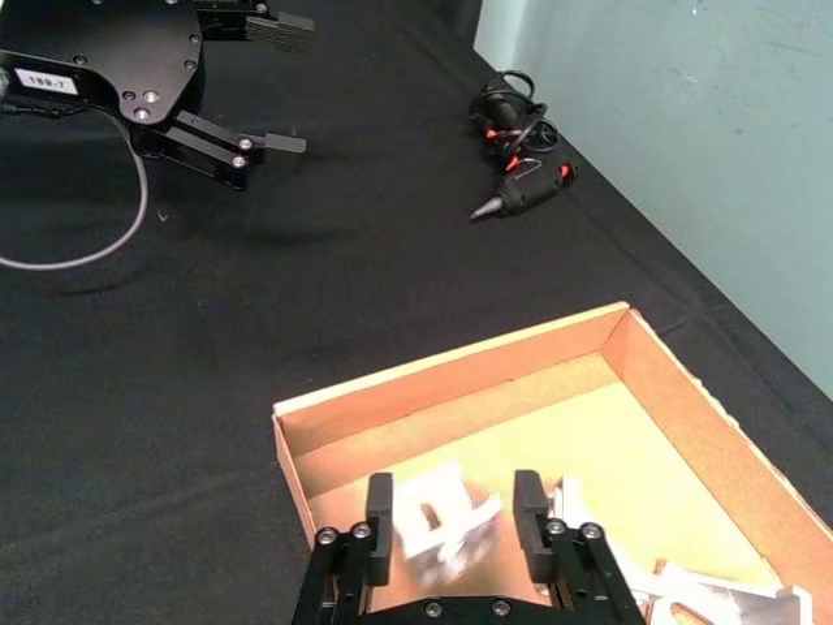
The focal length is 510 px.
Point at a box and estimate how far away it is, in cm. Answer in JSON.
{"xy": [582, 396], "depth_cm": 28.8}
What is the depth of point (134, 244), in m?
0.301
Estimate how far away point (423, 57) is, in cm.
54.1
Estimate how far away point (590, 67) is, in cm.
79.0
